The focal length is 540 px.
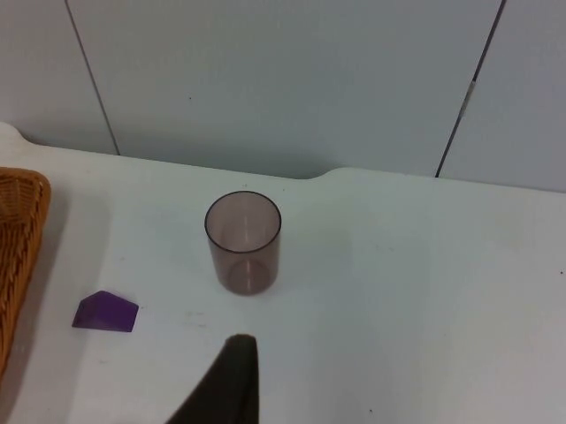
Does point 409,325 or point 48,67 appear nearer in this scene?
point 409,325

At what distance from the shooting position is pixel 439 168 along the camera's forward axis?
2.101 ft

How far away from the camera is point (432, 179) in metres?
0.654

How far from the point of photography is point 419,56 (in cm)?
51.5

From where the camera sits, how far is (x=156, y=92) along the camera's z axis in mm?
614

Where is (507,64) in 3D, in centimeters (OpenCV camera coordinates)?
(21.0, -15.3, 50.8)

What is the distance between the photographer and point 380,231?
0.606 metres

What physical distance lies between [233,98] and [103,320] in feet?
0.897

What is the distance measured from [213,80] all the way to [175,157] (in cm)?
15.4

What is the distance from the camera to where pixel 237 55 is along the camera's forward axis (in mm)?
551

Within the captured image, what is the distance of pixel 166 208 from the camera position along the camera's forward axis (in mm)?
625

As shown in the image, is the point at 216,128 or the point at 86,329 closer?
the point at 86,329

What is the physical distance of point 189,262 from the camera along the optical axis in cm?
58.0

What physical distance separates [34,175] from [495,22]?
1.528 ft

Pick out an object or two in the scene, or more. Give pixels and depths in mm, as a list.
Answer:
- block (106,314): 519 mm

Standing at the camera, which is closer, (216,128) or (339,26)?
(339,26)

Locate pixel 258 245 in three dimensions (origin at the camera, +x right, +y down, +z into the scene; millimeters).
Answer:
(-24, 18, 543)

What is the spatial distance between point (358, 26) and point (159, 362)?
0.365m
